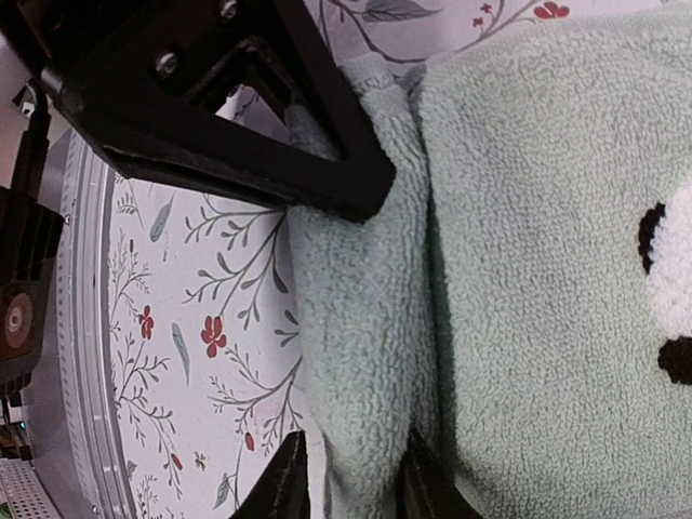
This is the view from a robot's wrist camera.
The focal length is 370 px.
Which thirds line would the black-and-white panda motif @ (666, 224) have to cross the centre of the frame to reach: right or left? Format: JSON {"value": "left"}
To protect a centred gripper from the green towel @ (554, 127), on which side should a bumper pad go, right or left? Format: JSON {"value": "right"}
